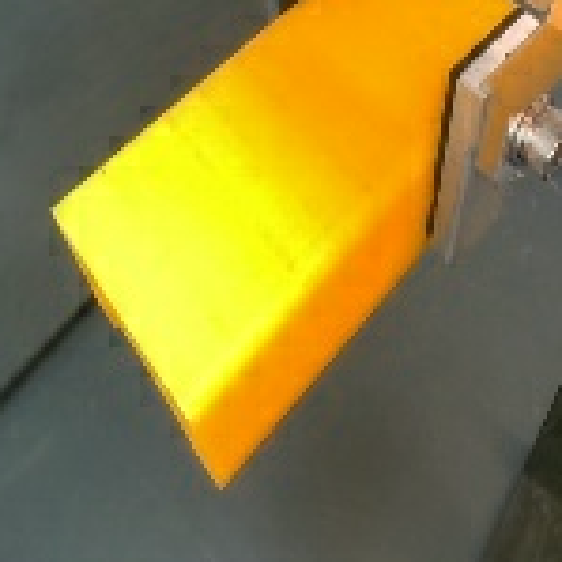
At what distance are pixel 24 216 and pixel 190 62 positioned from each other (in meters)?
0.11

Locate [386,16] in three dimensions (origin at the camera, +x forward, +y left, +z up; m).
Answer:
(0.136, -0.025, 0.047)

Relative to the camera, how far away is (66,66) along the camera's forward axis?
304 millimetres

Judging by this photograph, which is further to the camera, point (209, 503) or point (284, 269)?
point (209, 503)

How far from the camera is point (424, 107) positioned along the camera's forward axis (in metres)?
0.12

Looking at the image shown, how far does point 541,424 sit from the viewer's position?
0.26m

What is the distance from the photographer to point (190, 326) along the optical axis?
0.353 feet

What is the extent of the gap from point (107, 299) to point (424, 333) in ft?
0.67

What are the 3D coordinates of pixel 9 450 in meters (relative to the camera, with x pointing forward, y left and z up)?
(0.287, 0.125, -0.059)

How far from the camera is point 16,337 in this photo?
0.29 metres

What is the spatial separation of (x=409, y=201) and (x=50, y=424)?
0.742 ft

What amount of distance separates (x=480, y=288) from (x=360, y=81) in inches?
7.58

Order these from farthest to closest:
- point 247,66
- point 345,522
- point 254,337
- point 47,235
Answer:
point 47,235
point 345,522
point 247,66
point 254,337

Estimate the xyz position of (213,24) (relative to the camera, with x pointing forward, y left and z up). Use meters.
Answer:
(0.342, 0.038, 0.111)

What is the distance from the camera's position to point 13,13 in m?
0.29

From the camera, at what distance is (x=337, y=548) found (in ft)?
0.82

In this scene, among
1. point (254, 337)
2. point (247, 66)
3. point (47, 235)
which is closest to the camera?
point (254, 337)

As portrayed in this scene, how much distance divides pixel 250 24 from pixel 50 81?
4.58 inches

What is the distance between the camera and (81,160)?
308 millimetres

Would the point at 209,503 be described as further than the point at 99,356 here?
No

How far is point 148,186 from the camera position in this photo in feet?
0.40

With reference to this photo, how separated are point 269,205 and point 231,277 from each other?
14mm
